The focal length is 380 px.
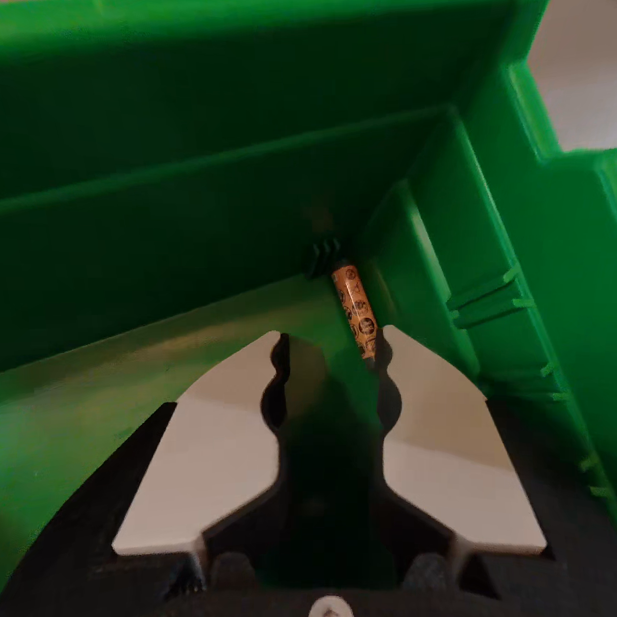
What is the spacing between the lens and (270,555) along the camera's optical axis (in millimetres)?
131

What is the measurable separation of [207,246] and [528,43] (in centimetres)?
8.4

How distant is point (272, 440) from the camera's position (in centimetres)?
8.0

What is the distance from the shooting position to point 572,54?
8.38 inches

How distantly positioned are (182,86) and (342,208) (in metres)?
0.06

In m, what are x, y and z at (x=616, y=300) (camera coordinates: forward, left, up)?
(0.069, -0.058, 0.001)

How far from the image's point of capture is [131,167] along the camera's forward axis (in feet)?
0.25

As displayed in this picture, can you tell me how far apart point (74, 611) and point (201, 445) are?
0.03 m

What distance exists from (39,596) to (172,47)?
0.08 meters

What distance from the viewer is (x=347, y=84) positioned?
7.7cm

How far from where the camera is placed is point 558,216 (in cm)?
7.6

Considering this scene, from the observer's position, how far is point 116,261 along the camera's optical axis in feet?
0.33

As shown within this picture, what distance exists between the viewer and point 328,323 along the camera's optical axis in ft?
0.51

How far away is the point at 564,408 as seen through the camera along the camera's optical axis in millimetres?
83

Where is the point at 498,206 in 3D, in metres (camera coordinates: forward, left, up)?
(0.089, -0.044, 0.022)

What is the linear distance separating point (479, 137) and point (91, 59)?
73 millimetres

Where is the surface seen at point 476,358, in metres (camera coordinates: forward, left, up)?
(0.109, -0.050, -0.016)
